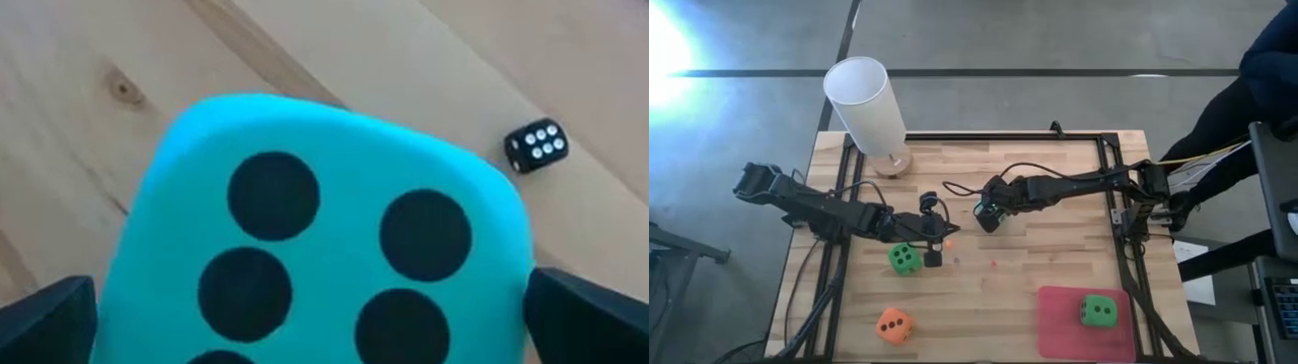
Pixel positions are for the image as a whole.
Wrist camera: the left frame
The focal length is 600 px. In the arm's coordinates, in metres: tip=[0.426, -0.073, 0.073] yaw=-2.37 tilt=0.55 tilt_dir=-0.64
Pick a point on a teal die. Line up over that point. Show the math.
Teal die: at (310, 318)
Where the gripper would land: (327, 306)
Gap right in the image ≈ -0.004 m
Gap up in the image ≈ -0.002 m
Image right, in the arm's axes = (cos(yaw), sin(yaw)) = (cos(-2.37), sin(-2.37)) = (-0.717, -0.697)
Image up, in the arm's axes = (-sin(yaw), cos(yaw)) = (0.697, -0.717)
Move = gap right * image right + gap up * image up = -0.004 * (-0.717, -0.697) + (-0.002) * (0.697, -0.717) = (0.001, 0.004) m
New position = tip + move = (0.426, -0.073) + (0.001, 0.004) = (0.427, -0.069) m
Length of the move = sqrt(0.001^2 + 0.004^2) = 0.004 m
Lined up before moving (within 0.02 m)? 0.004 < 0.02, so yes
